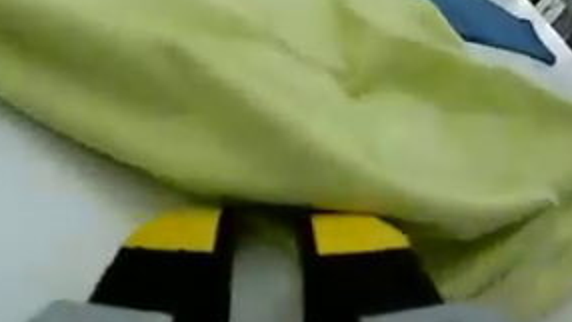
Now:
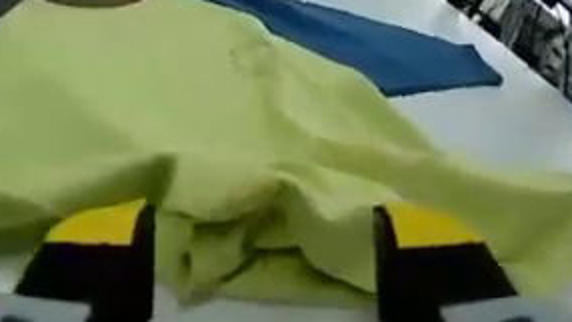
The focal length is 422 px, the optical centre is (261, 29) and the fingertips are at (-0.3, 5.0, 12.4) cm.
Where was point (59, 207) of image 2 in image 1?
[103, 35]
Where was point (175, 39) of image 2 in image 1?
out of view
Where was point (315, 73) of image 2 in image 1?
out of view
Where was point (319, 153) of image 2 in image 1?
[382, 53]
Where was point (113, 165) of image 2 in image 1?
[169, 16]
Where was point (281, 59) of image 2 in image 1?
out of view
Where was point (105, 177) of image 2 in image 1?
[158, 22]
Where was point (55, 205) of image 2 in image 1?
[99, 32]
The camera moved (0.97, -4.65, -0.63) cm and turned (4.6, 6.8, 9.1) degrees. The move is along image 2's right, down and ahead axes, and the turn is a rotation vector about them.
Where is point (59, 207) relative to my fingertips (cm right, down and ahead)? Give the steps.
In image 1: (103, 35)
Lens distortion: too large to triangulate
Estimated depth ≈ 13.8 cm
Right of the camera ≈ -7.8 cm
Down from the camera ≈ 6.8 cm
From the fingertips = (right, down, depth) - fingertips = (-7.8, 6.8, 13.8) - (-0.3, 5.0, 12.4) = (-7.5, 1.8, 1.4) cm
If I closed now, would that point be between the fingertips? no
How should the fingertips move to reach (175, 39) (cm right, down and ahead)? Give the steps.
In image 1: out of view, so can't triangulate
Estimated depth ≈ 28.5 cm
Right of the camera = (x - centre x) * depth / focal length = (175 - 261) * 28.5 / 422 = -5.8 cm
Down from the camera = (y - centre y) * depth / focal length = (39 - 29) * 28.5 / 422 = 0.7 cm
From the fingertips = (right, down, depth) - fingertips = (-5.8, 0.7, 28.5) - (-0.3, 5.0, 12.4) = (-5.5, -4.3, 16.1) cm
If I closed now, would that point be between the fingertips? no
